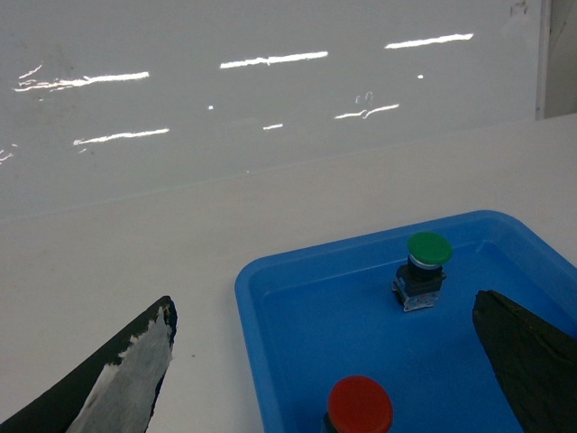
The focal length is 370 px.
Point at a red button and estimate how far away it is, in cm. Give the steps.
Position in the image: (359, 403)
Opposite edges: (328, 404), (390, 404)
Apparent span = 390 - 328 = 62 px
Physical span ≈ 3.6 cm
Distance from the camera = focal length × physical span / apparent span = 370 × 3.6 / 62 = 21.5 cm
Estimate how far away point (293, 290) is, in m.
0.373
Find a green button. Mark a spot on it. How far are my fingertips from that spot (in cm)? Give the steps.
Where the fingertips would meet: pixel (329, 306), depth ≈ 10.0 cm
Green button: pixel (429, 247), depth ≈ 31.2 cm
Ahead = object depth - fingertip depth = 31.2 - 10.0 = 21.2 cm
Right of the fingertips ≈ 10.4 cm
Down from the fingertips ≈ -0.2 cm
Total distance = √(ahead² + right² + down²) = √(21.2² + 10.4² + (-0.2)²) = 23.6 cm
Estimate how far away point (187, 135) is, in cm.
51.6
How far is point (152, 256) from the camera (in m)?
0.419
